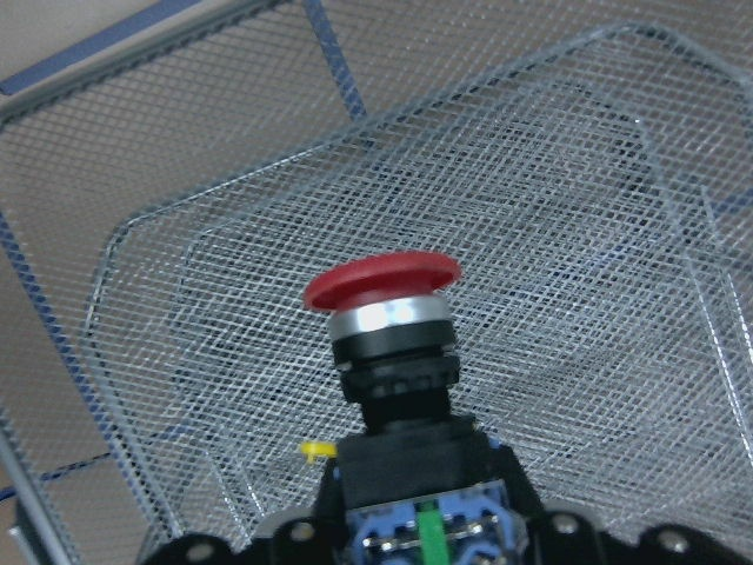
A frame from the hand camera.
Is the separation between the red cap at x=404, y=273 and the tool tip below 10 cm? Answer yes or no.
Yes
